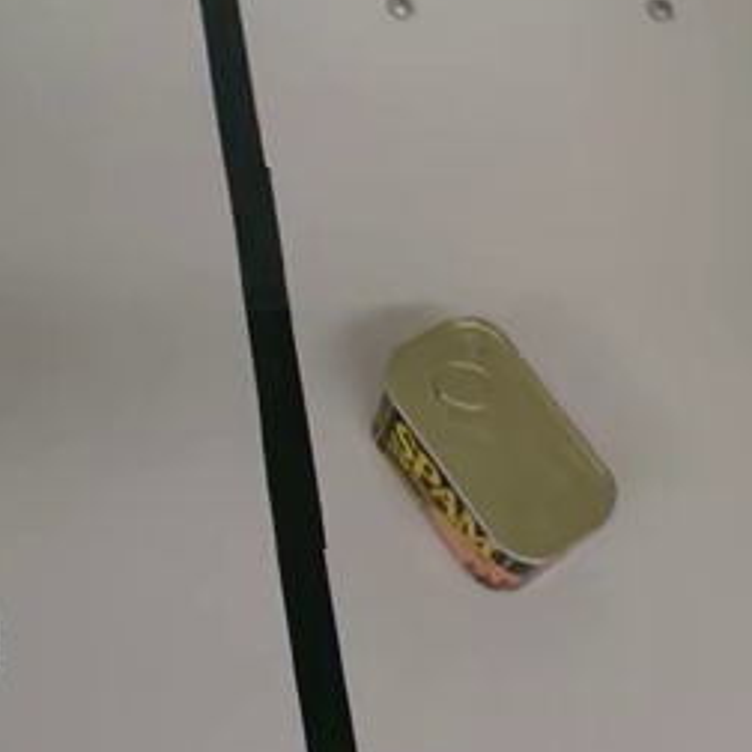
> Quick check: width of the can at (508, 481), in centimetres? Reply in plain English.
The estimated width of the can at (508, 481) is 6.3 centimetres.
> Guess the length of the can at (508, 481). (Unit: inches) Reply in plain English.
The estimated length of the can at (508, 481) is 4.0 inches.
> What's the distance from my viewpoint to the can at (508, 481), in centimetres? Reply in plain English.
The distance from the camera to the can at (508, 481) is 43.9 centimetres.
